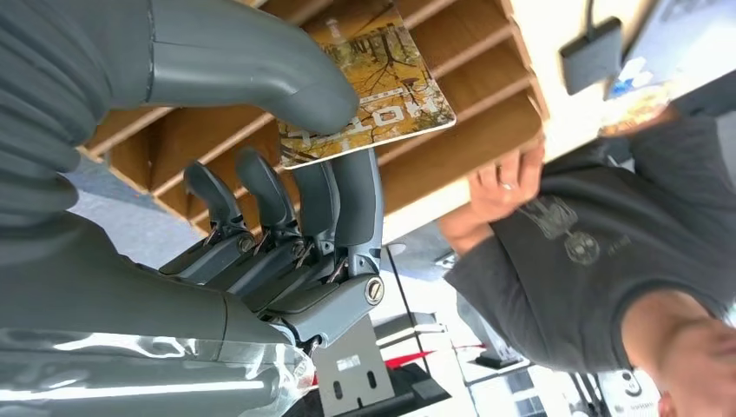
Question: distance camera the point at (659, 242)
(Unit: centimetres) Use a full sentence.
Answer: Relative to the camera, the point at (659, 242) sits at a depth of 62.4 centimetres.

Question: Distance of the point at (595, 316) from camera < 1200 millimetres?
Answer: Yep.

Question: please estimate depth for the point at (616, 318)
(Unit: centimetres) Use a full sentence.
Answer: The point at (616, 318) sits 59.5 centimetres from the camera.

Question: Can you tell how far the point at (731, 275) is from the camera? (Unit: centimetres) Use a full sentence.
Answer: The point at (731, 275) sits 59.1 centimetres from the camera.

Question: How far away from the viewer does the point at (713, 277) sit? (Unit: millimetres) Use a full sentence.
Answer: The point at (713, 277) appears at a camera distance of 593 millimetres.

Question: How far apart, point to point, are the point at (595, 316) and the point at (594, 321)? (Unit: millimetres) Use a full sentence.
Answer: As the crow flies, the point at (595, 316) to the point at (594, 321) is 7 millimetres.

